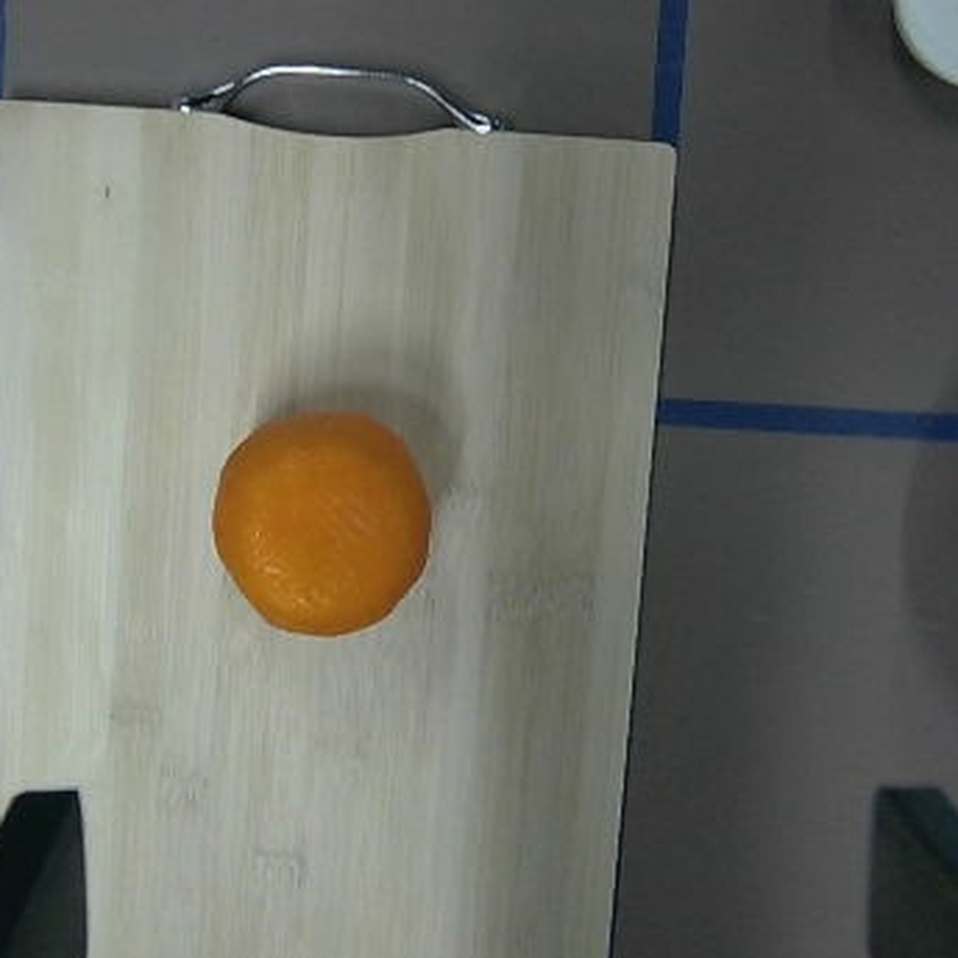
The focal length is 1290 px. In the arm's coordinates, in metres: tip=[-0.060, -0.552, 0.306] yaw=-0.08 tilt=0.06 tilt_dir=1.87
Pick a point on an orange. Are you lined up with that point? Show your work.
Orange: pixel (324, 513)
Where the gripper would land: (429, 490)
Offset right in the picture ≈ -0.033 m
Offset up in the picture ≈ -0.004 m
Picture right, in the arm's axes = (cos(yaw), sin(yaw)) = (cos(-0.08), sin(-0.08)) = (0.997, -0.080)
Picture up, in the arm's axes = (-sin(yaw), cos(yaw)) = (0.080, 0.997)
Move = offset right × picture right + offset up × picture up = -0.033 × (0.997, -0.080) + (-0.004) × (0.080, 0.997) = (-0.033, -0.001) m
Goal = tip + move = (-0.060, -0.552) + (-0.033, -0.001) = (-0.093, -0.553) m
Length of the move = √((-0.033)² + (-0.001)²) = 0.033 m
Lined up (within 0.02 m)? 0.033 ≥ 0.02, so no
